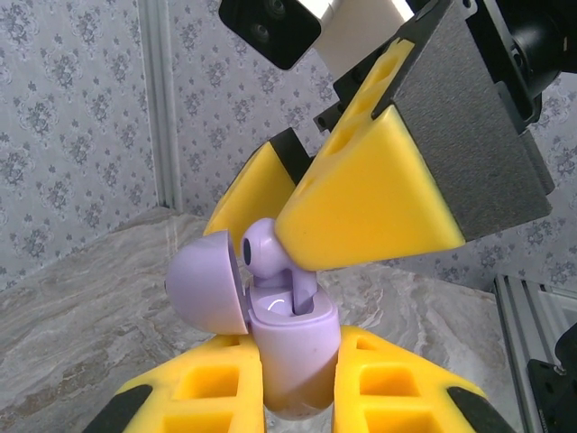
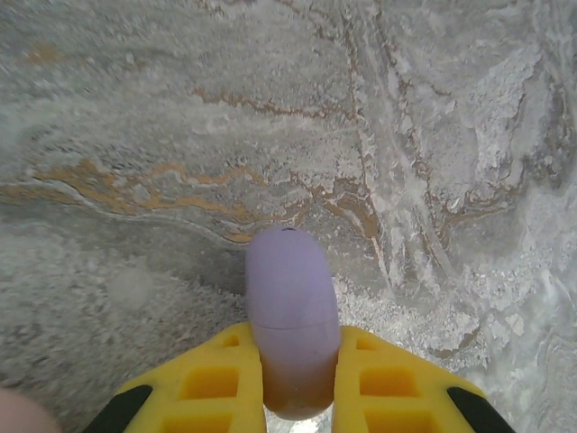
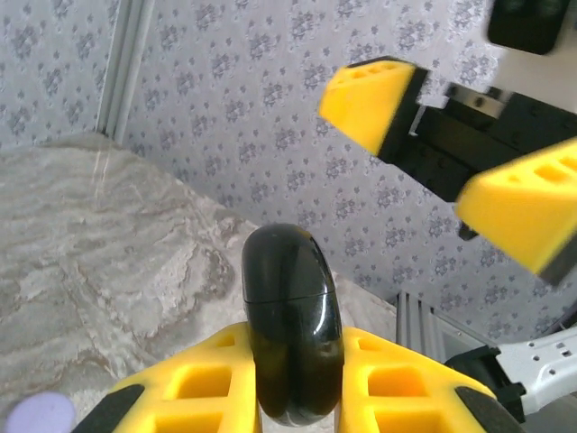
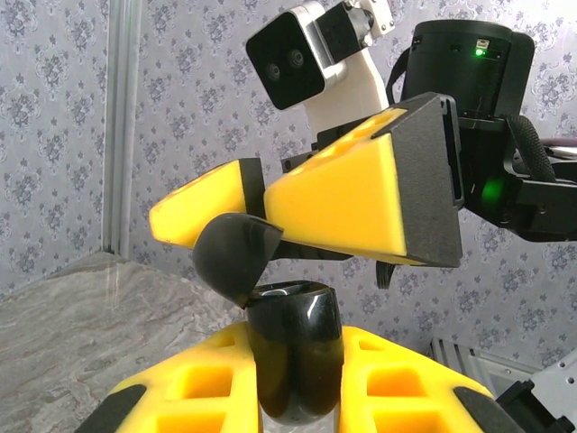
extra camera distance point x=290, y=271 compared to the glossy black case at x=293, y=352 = 26.7 in.
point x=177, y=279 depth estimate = 28.5 in.
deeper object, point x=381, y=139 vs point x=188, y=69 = Point x=188, y=69.
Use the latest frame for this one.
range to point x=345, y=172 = 3.8 in.
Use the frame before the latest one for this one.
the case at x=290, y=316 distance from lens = 2.8 in.
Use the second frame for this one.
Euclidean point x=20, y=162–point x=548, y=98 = 13.2 in.
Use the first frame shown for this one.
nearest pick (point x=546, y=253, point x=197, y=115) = Point x=546, y=253.
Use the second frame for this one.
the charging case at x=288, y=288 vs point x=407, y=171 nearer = The charging case at x=288, y=288.
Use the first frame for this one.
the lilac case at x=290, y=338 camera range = 3.1 in.
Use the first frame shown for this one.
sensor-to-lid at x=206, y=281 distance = 3.1 in.
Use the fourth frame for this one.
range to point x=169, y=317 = 23.8 in.
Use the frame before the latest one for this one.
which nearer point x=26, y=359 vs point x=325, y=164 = Point x=26, y=359.
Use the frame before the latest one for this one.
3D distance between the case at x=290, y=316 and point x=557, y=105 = 7.5 in.
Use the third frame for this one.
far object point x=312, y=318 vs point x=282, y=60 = Point x=282, y=60.
